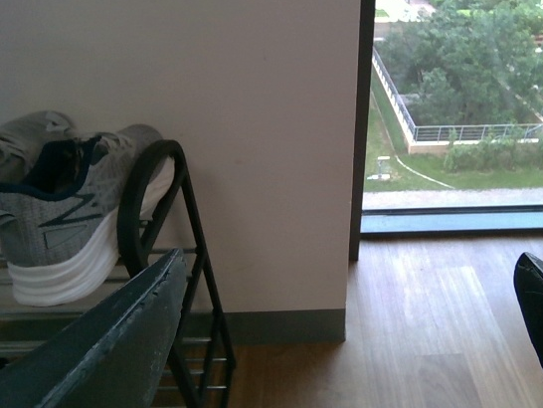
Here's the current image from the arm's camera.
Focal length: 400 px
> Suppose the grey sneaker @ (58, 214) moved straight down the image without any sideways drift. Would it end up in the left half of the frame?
Yes.
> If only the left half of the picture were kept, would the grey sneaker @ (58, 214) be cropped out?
No.
